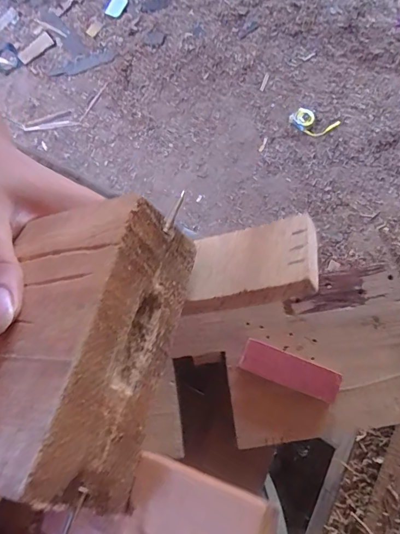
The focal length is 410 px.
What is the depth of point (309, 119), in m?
1.328
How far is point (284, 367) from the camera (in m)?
0.289
